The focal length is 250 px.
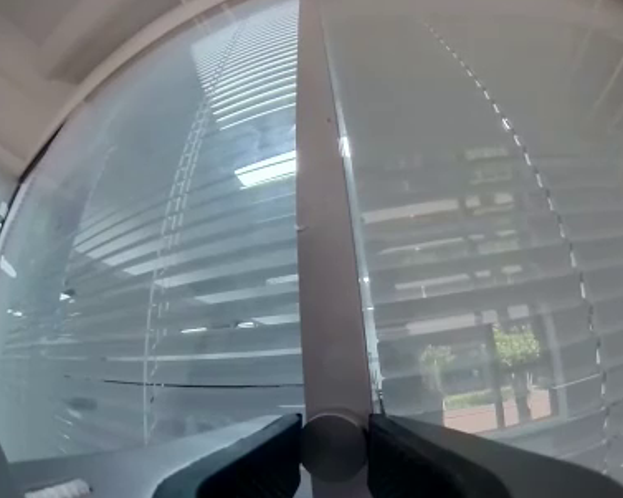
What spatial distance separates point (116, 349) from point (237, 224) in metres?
0.17

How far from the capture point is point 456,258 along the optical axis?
150 mm

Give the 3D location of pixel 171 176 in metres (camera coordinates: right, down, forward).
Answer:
(-0.163, -0.088, 0.277)

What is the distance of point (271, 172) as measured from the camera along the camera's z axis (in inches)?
9.09

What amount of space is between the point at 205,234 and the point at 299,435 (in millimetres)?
185

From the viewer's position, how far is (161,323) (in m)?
0.20

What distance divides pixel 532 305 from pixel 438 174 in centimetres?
11.7

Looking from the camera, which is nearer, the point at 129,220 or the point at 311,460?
the point at 311,460

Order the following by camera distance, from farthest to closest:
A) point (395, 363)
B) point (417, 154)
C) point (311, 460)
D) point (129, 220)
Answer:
point (129, 220) > point (417, 154) > point (395, 363) > point (311, 460)

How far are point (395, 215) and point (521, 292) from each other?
0.329 ft

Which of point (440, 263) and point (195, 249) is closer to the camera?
point (440, 263)

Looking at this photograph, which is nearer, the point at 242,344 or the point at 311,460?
the point at 311,460

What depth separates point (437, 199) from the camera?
17.2 cm

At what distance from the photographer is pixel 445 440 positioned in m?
0.06

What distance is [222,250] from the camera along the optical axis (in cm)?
20.8

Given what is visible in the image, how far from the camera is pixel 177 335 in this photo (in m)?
0.19

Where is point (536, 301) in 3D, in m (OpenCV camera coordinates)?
(0.143, 0.028, 0.121)

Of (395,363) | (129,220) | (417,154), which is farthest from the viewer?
(129,220)

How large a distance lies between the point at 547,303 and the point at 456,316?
0.06 m

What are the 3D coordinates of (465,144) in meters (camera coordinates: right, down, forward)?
(0.125, -0.092, 0.185)

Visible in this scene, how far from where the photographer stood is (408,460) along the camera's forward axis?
0.06m

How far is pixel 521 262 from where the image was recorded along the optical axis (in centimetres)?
13.5

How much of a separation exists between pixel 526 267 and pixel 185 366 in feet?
0.85
